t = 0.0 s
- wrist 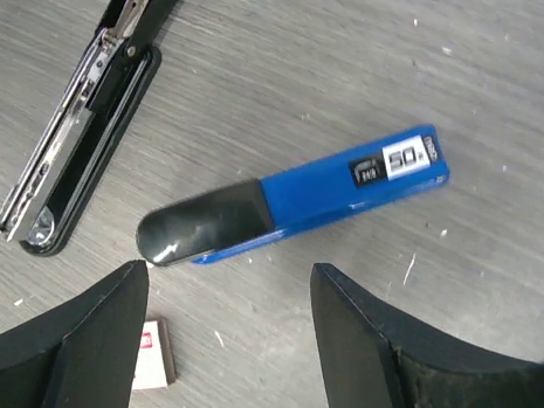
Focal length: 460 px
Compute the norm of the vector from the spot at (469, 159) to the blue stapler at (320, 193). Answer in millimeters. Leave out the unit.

83

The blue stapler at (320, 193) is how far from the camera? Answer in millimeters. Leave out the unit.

206

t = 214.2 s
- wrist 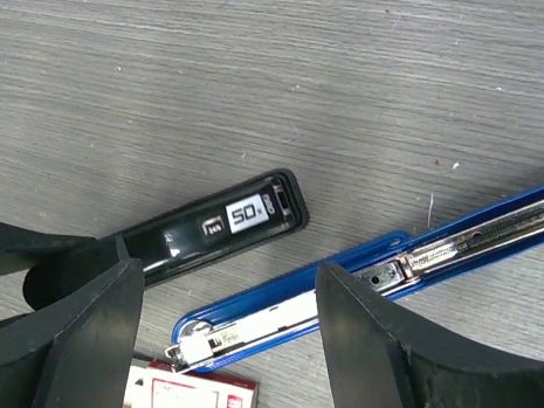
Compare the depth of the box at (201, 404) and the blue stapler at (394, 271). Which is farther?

box

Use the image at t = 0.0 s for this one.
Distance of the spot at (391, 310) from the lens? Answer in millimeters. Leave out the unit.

101

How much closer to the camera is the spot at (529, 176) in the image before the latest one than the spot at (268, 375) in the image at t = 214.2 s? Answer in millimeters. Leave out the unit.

39

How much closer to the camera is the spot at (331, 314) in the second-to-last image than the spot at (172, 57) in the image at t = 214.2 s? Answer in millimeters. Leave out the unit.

161

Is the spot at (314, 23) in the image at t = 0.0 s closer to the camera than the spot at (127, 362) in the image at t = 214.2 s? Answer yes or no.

no

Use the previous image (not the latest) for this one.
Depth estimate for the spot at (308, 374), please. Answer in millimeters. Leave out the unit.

255

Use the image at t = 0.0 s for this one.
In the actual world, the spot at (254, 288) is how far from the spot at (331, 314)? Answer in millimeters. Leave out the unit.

147

